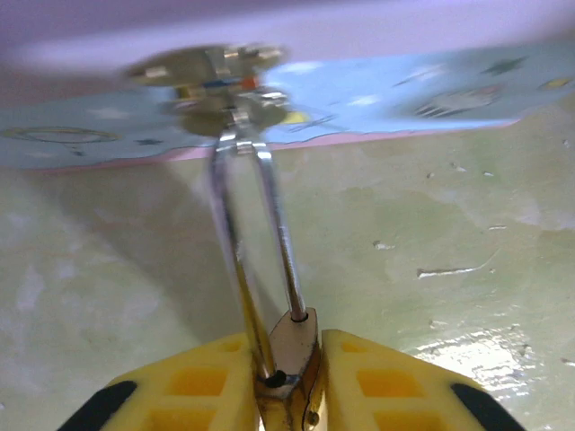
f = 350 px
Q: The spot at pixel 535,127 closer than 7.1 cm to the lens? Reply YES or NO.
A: NO
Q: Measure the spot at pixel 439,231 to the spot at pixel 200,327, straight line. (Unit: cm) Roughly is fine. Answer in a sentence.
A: The spot at pixel 439,231 and the spot at pixel 200,327 sit about 8 cm from each other.
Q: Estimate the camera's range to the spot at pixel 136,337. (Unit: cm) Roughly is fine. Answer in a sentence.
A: The distance between the camera and the spot at pixel 136,337 comes out to 11 cm.
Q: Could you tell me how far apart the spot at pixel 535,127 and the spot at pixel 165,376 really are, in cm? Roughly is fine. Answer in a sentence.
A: The segment joining the spot at pixel 535,127 and the spot at pixel 165,376 has a length of 12 cm.
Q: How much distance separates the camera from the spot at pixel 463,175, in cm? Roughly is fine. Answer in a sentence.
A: The photo places the spot at pixel 463,175 at a depth of 11 cm.
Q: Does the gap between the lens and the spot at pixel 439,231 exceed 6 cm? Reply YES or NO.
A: YES
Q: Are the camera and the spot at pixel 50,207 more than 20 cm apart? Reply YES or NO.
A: NO
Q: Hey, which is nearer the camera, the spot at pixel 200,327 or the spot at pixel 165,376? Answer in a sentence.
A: From the camera's viewpoint, the closer of the spot at pixel 200,327 and the spot at pixel 165,376 is the spot at pixel 165,376.
